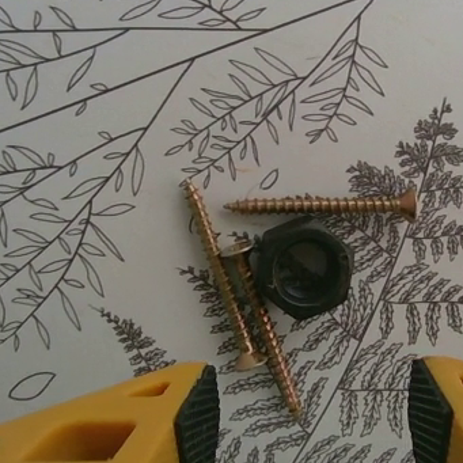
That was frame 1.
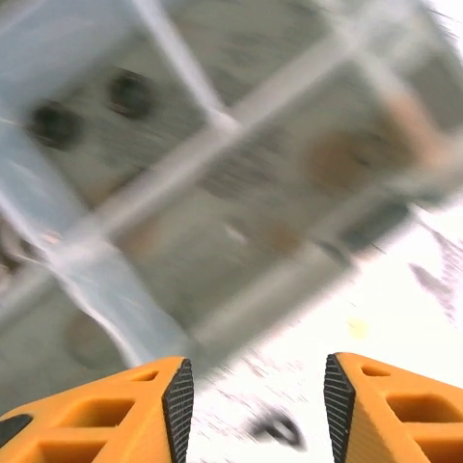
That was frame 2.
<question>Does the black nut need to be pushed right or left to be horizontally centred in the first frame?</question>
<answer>left</answer>
